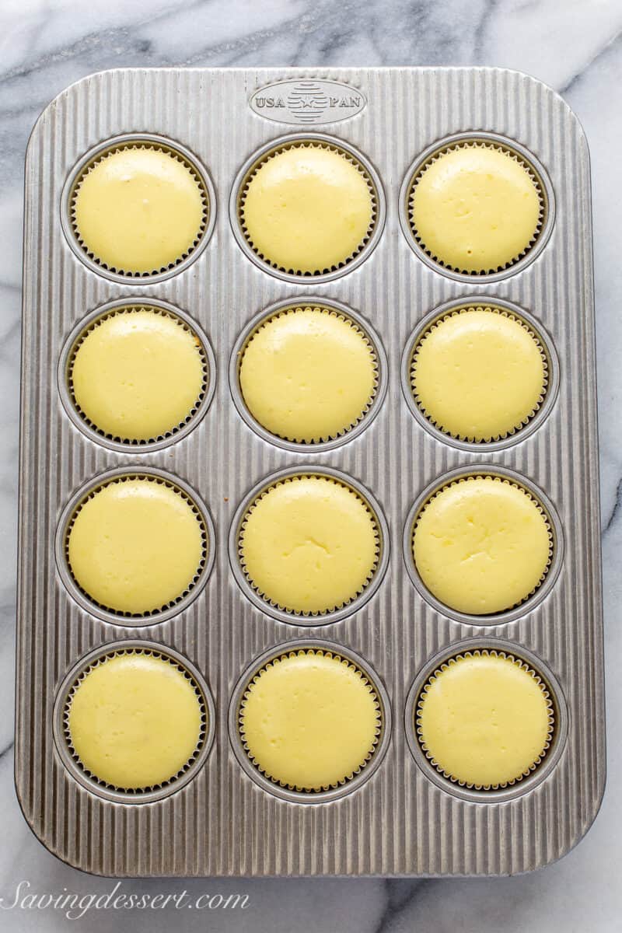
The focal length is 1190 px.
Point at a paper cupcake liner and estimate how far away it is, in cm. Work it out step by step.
Position in the image: (68, 732)
Endpoints: (102, 655), (163, 787)
Size in pixels = √((163 − 102)² + (787 − 655)²) = 145 px
Physical size ≈ 7.1 cm
Distance from the camera = focal length × physical size / size in pixels = 1190 × 7.1 / 145 = 58.3 cm
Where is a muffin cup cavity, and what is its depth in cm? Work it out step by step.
Position in the image: (347, 779)
Endpoints: (305, 639), (316, 801)
Size in pixels = √((316 − 305)² + (801 − 639)²) = 162 px
Physical size ≈ 7.9 cm
Distance from the camera = focal length × physical size / size in pixels = 1190 × 7.9 / 162 = 58.0 cm
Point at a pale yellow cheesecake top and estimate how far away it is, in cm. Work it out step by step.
Position in the image: (309, 545)
Endpoints: (244, 569), (374, 521)
Size in pixels = √((374 − 244)² + (569 − 521)²) = 139 px
Physical size ≈ 6.7 cm
Distance from the camera = focal length × physical size / size in pixels = 1190 × 6.7 / 139 = 57.4 cm
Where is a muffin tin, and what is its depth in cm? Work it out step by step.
Position in the image: (357, 460)
Endpoints: (307, 74), (318, 874)
Size in pixels = √((318 − 307)² + (874 − 74)²) = 800 px
Physical size ≈ 39.2 cm
Distance from the camera = focal length × physical size / size in pixels = 1190 × 39.2 / 800 = 58.3 cm
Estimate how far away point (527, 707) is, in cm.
57.6
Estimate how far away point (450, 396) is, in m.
0.586
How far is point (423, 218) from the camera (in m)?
0.592
